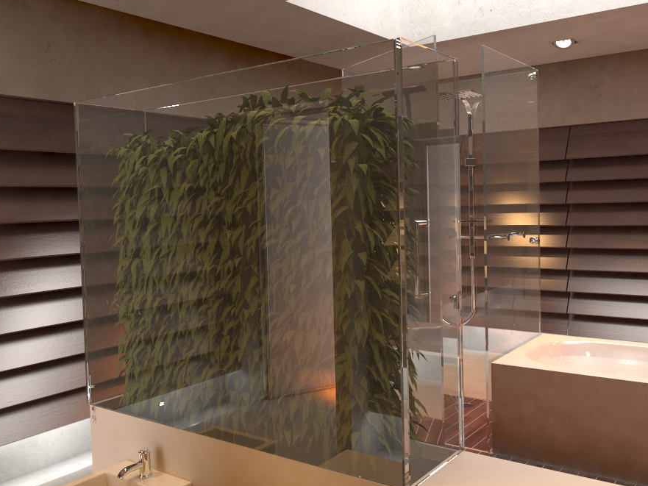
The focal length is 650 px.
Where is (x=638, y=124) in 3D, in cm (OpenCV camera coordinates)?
(257, -97, 538)

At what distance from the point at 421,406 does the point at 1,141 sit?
8.55 feet

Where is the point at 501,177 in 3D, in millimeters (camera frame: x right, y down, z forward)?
(996, -369, 3692)

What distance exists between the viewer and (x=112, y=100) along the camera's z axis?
2.39 metres

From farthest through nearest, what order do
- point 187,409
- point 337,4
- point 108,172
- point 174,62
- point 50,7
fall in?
point 174,62, point 337,4, point 50,7, point 108,172, point 187,409

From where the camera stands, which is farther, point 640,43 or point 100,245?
point 640,43

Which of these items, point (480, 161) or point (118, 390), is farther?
point (480, 161)

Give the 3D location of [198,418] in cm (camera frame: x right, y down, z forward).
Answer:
(-43, 60, 222)

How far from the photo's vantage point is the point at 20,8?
11.2 feet

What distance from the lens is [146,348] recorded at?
2362mm

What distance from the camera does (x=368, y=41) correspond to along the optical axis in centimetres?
452

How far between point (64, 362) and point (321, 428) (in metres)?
2.28

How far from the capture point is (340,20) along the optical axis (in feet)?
13.1

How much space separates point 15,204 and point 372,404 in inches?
96.2

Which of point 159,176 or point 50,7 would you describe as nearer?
point 159,176

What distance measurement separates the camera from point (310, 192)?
1.88m

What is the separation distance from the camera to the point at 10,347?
133 inches

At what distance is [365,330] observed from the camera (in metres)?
1.80

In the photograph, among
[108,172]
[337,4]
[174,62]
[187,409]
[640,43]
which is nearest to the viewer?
[187,409]

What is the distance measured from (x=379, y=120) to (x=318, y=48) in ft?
10.3

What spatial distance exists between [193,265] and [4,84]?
75.4 inches

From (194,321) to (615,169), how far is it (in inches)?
172

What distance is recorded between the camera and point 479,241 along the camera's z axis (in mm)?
4486
